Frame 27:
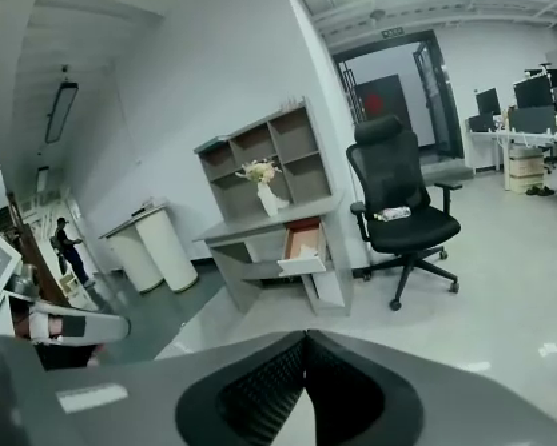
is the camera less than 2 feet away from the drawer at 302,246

No

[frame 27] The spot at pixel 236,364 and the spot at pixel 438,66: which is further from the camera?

The spot at pixel 438,66 is further.

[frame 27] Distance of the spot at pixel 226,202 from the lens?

It's roughly 5.4 feet from the lens.

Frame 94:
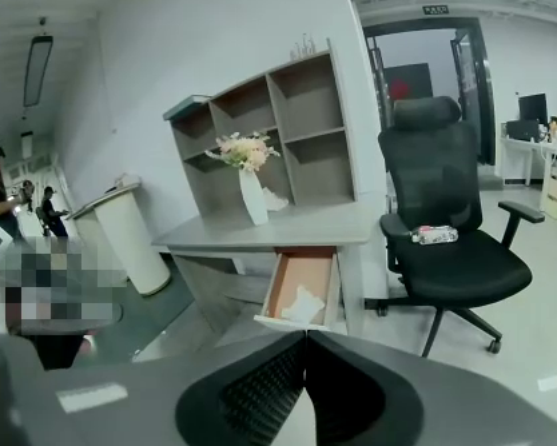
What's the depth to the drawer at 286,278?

Its depth is about 2.1 feet.

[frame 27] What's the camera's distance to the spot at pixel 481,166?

It's about 7.8 feet away.

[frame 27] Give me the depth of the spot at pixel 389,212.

About 4.1 feet from the camera.

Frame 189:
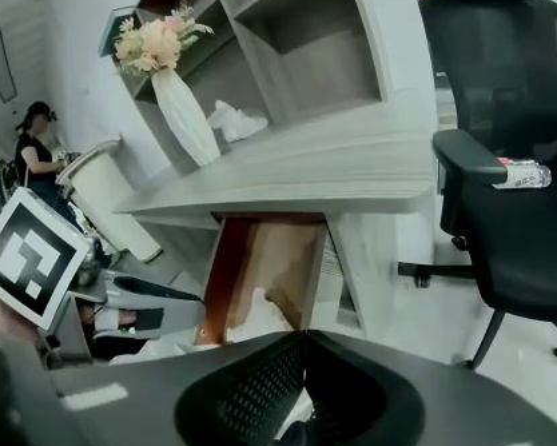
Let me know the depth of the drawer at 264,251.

I'd estimate 1.1 feet.

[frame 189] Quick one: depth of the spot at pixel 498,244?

The depth is 0.8 feet.

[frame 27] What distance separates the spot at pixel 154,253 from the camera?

The depth is 5.5 feet.

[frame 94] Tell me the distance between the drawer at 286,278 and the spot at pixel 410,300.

Close to 2.5 feet.

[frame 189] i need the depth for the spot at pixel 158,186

Around 1.8 feet.

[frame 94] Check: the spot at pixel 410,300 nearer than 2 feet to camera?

No

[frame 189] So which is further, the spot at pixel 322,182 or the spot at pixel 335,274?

My answer is the spot at pixel 335,274.

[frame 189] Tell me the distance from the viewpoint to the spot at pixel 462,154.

0.8 feet, roughly.

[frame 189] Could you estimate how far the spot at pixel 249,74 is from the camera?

Estimated at 1.7 feet.

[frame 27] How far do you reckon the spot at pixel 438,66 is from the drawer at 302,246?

I get 12.6 feet.

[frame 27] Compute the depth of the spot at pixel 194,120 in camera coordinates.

The depth is 5.1 feet.

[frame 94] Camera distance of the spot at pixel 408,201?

Somewhere near 2.9 feet.

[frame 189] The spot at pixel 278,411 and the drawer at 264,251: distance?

My estimate is 0.8 feet.

